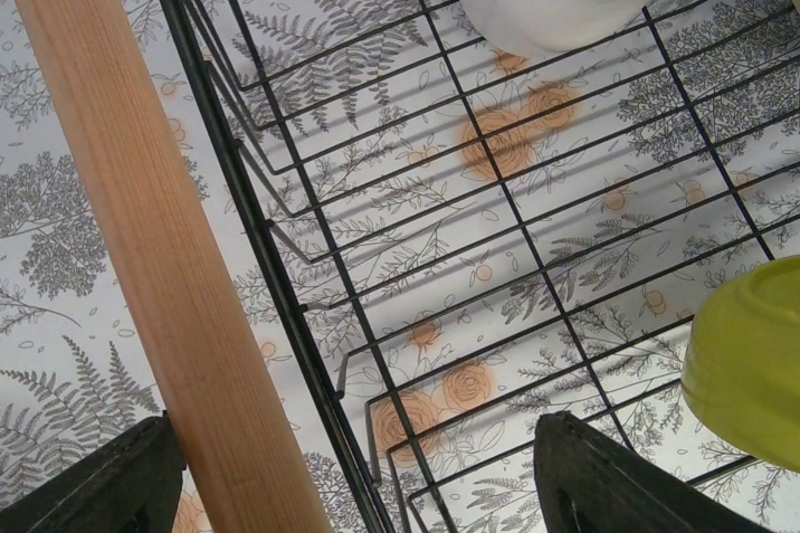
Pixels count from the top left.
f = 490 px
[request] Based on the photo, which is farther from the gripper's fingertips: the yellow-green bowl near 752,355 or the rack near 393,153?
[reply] the rack
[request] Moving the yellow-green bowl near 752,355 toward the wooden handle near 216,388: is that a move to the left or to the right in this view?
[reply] left
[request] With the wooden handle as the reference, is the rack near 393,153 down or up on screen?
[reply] up
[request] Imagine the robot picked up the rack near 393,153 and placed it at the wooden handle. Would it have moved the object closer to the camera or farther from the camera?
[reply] closer
